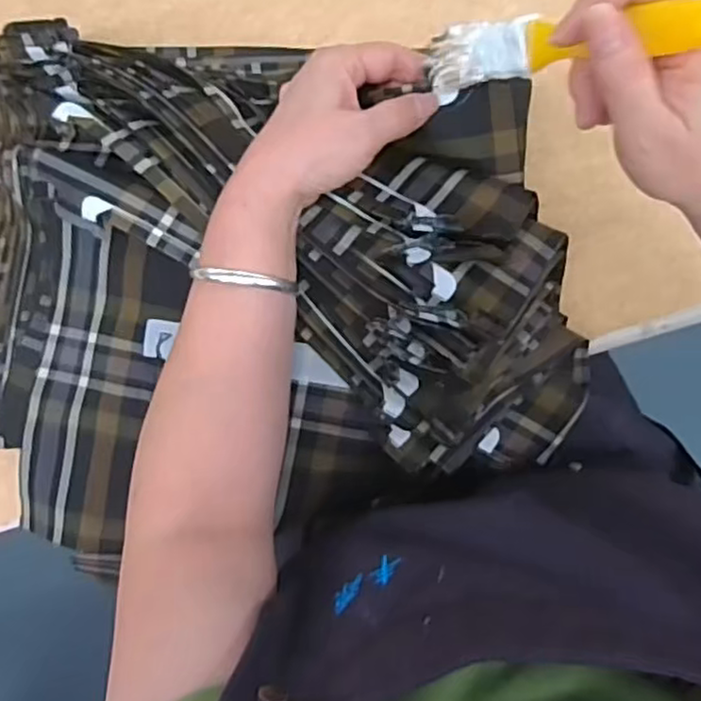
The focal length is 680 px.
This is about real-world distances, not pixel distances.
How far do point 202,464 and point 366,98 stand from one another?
9.06 inches

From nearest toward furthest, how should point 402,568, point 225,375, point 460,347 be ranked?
point 402,568 → point 225,375 → point 460,347

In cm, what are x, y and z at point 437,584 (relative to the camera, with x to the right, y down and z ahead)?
(3.6, 9.6, 27.7)

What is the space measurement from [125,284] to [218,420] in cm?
14.0

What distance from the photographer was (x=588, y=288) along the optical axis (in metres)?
0.452

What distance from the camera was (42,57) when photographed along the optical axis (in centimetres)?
42.2

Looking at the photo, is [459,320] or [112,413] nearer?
[459,320]

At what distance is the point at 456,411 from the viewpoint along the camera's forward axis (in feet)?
1.360

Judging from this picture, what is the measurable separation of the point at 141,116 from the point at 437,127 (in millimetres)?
183

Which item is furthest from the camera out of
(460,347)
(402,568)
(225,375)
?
(460,347)

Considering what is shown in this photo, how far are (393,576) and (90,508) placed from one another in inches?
9.14

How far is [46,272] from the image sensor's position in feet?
1.471

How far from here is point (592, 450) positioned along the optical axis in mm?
509

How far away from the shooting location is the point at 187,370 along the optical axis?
1.140 feet

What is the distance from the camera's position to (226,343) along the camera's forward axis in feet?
1.148

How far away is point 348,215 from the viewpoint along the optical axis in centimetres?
40.6

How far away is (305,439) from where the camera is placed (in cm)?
43.5

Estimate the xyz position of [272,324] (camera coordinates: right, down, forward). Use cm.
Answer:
(-4.2, -1.4, 36.5)

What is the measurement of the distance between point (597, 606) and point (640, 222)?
28.4 centimetres

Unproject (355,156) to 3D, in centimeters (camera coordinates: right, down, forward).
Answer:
(0.3, -10.3, 35.9)

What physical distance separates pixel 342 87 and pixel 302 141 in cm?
3.9

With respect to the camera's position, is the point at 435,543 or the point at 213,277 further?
the point at 213,277

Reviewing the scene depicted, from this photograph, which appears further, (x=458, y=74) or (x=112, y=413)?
(x=112, y=413)
